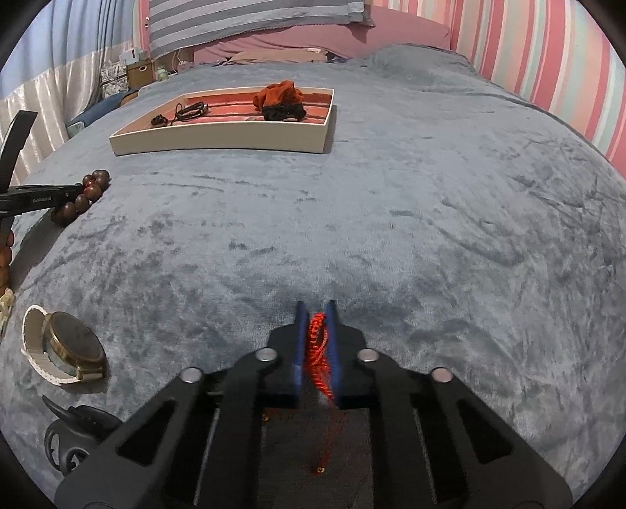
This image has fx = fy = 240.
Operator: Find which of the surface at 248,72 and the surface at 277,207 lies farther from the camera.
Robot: the surface at 248,72
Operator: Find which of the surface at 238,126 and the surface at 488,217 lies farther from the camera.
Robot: the surface at 238,126
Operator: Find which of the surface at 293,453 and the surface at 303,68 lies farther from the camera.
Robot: the surface at 303,68
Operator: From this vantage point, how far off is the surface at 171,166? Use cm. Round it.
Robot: 23 cm
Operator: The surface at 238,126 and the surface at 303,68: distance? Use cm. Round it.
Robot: 94 cm
